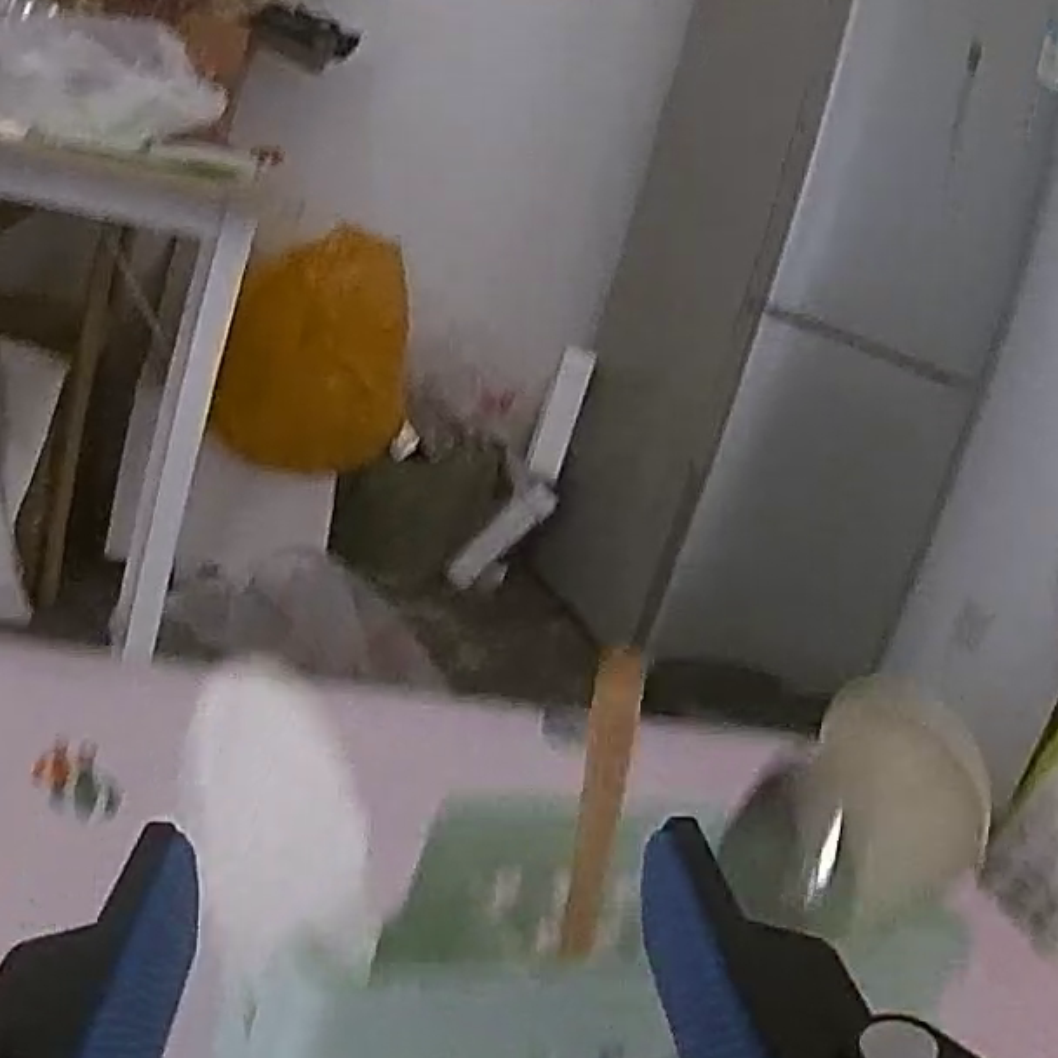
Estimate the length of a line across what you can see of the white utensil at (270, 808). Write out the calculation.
True span: about 5.5 cm
Opposite edges: (241, 665), (301, 960)
Apparent span = sqrt((301 - 241)^2 + (960 - 665)^2) = 301 px
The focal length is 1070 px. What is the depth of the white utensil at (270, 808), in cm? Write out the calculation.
Depth = focal length * true span / apparent span = 1070 * 5.5 / 301 = 19.6 cm
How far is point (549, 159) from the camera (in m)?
2.152
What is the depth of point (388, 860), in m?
0.457
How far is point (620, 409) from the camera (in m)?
2.185
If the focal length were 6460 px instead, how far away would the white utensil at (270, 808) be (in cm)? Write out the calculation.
Depth = focal length * true span / apparent span = 6460 * 5.5 / 301 = 118.0 cm
